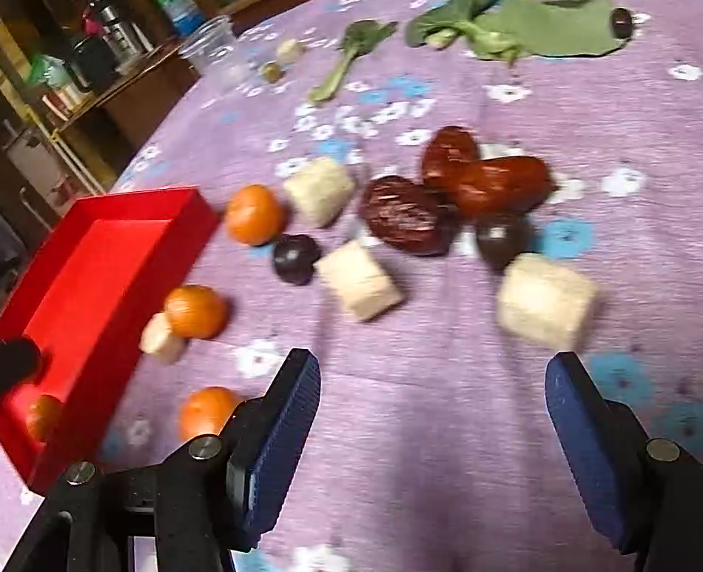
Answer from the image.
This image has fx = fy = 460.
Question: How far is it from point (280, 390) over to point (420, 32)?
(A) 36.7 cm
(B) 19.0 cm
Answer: A

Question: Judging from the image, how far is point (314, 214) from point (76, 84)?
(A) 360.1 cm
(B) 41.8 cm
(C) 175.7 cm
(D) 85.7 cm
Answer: C

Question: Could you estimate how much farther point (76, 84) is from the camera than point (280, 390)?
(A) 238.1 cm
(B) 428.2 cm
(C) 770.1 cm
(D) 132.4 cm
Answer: D

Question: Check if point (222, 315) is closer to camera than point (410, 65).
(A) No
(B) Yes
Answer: B

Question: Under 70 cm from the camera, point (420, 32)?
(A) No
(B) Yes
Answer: B

